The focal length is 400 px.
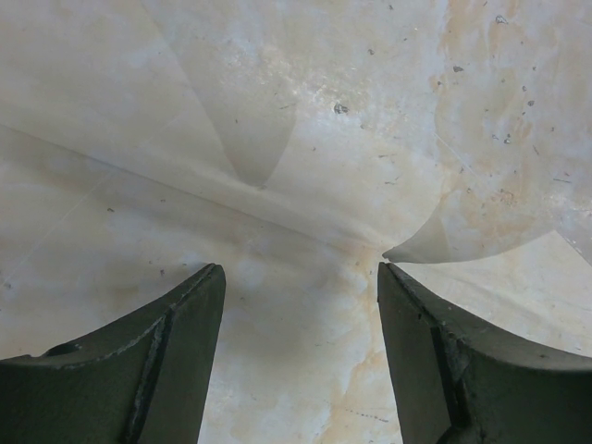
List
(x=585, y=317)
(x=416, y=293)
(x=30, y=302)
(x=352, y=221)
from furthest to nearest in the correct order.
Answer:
1. (x=585, y=317)
2. (x=352, y=221)
3. (x=30, y=302)
4. (x=416, y=293)

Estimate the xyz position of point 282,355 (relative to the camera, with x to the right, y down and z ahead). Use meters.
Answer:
(-0.006, 0.056, 0.167)

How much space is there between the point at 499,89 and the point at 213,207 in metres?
0.136

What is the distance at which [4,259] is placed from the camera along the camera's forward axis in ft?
0.438

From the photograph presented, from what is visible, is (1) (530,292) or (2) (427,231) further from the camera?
(1) (530,292)

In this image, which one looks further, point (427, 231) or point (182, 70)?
point (427, 231)

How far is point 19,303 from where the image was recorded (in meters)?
0.137

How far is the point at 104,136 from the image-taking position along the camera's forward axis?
0.136 meters

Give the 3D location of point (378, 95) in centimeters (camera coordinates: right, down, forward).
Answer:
(3.3, -5.1, 16.1)

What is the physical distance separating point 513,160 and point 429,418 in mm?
138

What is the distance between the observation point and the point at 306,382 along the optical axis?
0.172 m

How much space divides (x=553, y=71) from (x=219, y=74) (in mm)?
153

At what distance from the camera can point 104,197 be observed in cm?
13.9

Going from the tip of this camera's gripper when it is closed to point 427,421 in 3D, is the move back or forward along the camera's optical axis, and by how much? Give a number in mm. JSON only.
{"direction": "back", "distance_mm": 56}

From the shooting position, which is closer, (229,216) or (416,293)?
(416,293)

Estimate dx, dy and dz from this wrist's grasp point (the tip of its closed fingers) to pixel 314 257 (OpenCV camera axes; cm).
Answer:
(0.6, -0.5, 1.5)

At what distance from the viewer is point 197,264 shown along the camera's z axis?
152 mm

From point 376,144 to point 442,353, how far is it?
0.100m

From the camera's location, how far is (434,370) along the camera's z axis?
3.50 inches

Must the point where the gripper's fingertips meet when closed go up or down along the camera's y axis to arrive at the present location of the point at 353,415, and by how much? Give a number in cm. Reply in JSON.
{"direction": "down", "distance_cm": 6.9}

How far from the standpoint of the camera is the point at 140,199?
0.143 metres

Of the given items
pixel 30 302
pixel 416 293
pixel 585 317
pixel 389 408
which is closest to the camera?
pixel 416 293

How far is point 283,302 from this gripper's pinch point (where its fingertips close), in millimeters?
21

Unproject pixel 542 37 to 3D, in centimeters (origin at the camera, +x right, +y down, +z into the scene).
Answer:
(11.2, -8.4, 17.9)

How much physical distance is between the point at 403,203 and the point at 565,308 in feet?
0.380

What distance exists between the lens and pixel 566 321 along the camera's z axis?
0.689 feet
